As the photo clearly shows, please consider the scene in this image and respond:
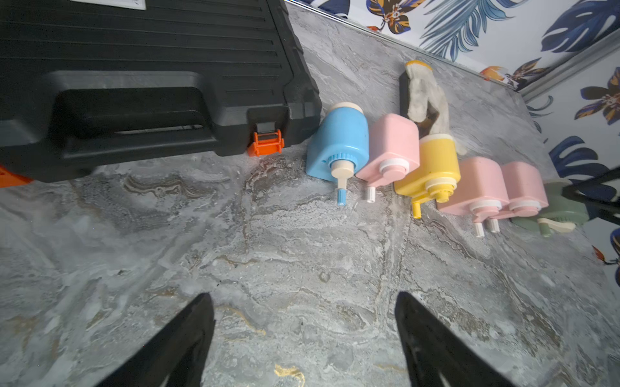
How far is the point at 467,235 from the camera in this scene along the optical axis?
1.173 feet

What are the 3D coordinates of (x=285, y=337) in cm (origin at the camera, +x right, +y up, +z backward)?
(-2.0, -14.8, -22.2)

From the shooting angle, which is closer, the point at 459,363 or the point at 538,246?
the point at 459,363

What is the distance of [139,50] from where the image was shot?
19.6 cm

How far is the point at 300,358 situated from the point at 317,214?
14.4 centimetres

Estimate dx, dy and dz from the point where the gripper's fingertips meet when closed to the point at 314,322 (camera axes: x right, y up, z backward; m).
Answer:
(0.010, -0.092, -0.140)

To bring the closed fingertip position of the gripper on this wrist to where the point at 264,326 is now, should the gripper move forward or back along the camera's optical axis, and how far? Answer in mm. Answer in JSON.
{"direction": "forward", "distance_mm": 124}

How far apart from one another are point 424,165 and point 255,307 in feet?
0.86

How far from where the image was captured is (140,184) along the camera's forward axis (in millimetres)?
228

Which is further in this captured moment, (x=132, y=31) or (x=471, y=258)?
(x=471, y=258)

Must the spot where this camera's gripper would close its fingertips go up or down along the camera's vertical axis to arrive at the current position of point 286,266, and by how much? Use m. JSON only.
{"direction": "down", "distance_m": 0.038}

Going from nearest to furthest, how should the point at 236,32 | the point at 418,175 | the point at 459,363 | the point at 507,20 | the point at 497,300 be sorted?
the point at 459,363, the point at 236,32, the point at 418,175, the point at 497,300, the point at 507,20

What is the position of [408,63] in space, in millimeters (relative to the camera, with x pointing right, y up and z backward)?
(203, 220, -426)

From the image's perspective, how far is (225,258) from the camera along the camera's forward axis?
0.23m

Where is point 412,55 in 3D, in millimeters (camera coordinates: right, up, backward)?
(249, 277, -502)

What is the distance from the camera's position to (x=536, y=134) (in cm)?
57.0

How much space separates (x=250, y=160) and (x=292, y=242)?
0.359ft

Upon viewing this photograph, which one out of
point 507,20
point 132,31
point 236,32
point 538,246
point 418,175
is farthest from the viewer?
point 507,20

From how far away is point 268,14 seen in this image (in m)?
0.27

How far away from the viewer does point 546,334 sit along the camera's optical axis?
0.34m

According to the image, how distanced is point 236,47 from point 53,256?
24.8cm

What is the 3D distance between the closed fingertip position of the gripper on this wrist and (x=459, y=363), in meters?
0.06

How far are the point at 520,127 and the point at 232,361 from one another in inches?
30.48

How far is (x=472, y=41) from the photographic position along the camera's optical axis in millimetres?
540

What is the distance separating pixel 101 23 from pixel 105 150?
109mm

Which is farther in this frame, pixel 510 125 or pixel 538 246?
pixel 510 125

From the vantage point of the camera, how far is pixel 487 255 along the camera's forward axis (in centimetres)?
35.6
